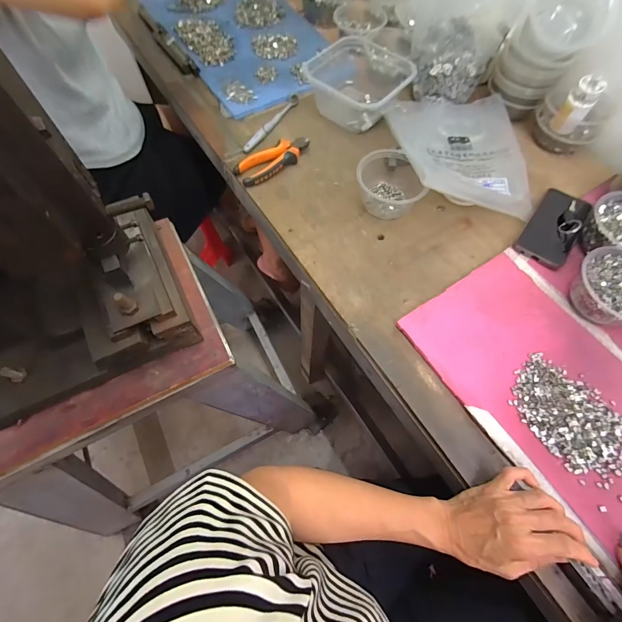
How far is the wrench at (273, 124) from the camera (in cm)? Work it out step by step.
Edges: (297, 97), (243, 152)
Real span across the view ≈ 15.0 cm
Span in the image = sqrt((297 - 243)^2 + (152 - 97)^2) = 77 px
Focal length ≈ 330 px
Depth = focal length * real span / span in the image = 330 * 15.0 / 77 = 64.3 cm
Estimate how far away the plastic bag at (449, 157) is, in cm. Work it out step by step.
Edges: (388, 109), (529, 217)
Real span across the view ≈ 31.1 cm
Span in the image = sqrt((529 - 388)^2 + (217 - 109)^2) = 178 px
Depth = focal length * real span / span in the image = 330 * 31.1 / 178 = 57.7 cm
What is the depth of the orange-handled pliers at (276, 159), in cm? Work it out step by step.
Edges: (237, 176), (309, 139)
Real span across the view ≈ 14.7 cm
Span in the image = sqrt((309 - 237)^2 + (176 - 139)^2) = 81 px
Depth = focal length * real span / span in the image = 330 * 14.7 / 81 = 59.9 cm
